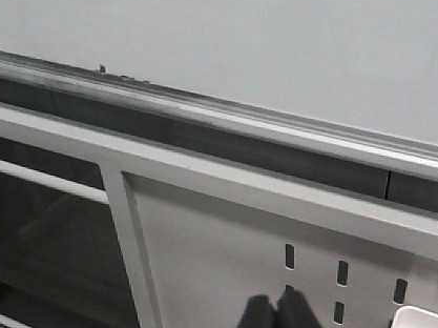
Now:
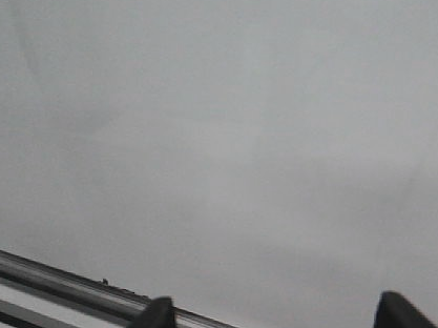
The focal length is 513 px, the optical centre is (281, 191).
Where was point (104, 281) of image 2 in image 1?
[101, 68]
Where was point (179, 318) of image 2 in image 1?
[181, 103]
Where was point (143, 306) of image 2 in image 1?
[144, 95]
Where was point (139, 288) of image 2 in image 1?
[138, 72]
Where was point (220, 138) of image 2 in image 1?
out of view
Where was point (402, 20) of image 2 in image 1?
out of view
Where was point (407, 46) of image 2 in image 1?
out of view
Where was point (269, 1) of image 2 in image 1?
out of view
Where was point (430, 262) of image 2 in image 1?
out of view
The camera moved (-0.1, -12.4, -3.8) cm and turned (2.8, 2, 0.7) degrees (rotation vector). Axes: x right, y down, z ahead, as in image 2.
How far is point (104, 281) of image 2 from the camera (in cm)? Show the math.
Same point in image 1: (101, 68)
Lens distortion: small
With the camera's turn undone = (101, 68) rotated by (-2.8, -2, -0.7) degrees = (81, 95)
Shift in y = 95 - 281 = -186 px
Pixels from centre = 95 - 191 = -96 px
Depth = (focal length × move down - pixels from centre × move ahead) / shift = (513 × (-12.4) - (-96) × (-3.8)) / (-186) = (-6361.2 - 364.8) / (-186) = -6726 / (-186) = 36.2 cm
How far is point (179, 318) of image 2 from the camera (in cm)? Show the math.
Same point in image 1: (181, 103)
Lens distortion: small
With the camera's turn undone = (181, 103) rotated by (-2.8, -2, -0.7) degrees = (162, 129)
Shift in y = 129 - 318 = -189 px
Pixels from centre = 129 - 191 = -62 px
Depth = (focal length × move down - pixels from centre × move ahead) / shift = (513 × (-12.4) - (-62) × (-3.8)) / (-189) = (-6361.2 - 235.6) / (-189) = -6596.8 / (-189) = 34.9 cm
